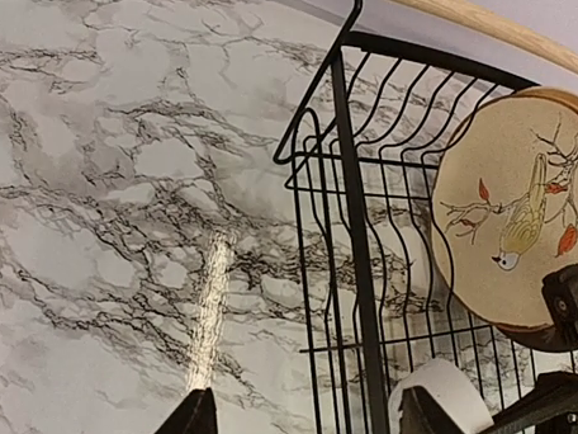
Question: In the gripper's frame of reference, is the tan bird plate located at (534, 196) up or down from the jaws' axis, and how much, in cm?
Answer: 5.1 cm down.

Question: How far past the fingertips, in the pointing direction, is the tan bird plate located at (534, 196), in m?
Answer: 0.227 m.

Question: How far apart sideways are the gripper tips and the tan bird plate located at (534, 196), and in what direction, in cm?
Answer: 18.8 cm to the right.

